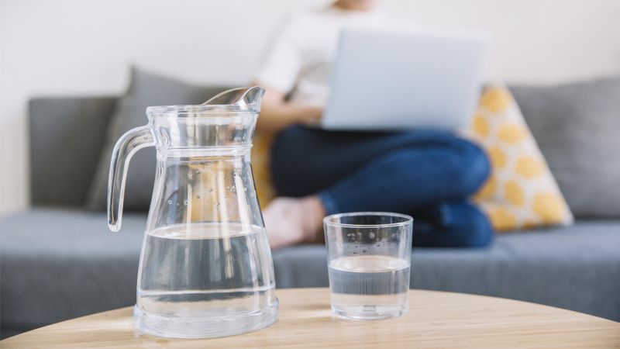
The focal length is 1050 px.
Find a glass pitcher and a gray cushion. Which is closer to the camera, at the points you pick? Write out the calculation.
Glass pitcher: at (201, 222), depth ≈ 106.2 cm
Gray cushion: at (133, 119), depth ≈ 211.6 cm
Comparison: 106.2 < 211.6
Closer to the camera: glass pitcher
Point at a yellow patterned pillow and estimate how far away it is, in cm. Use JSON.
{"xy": [514, 168], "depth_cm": 194.3}
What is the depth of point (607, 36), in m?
2.38
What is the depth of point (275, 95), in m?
2.02
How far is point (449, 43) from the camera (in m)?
1.74
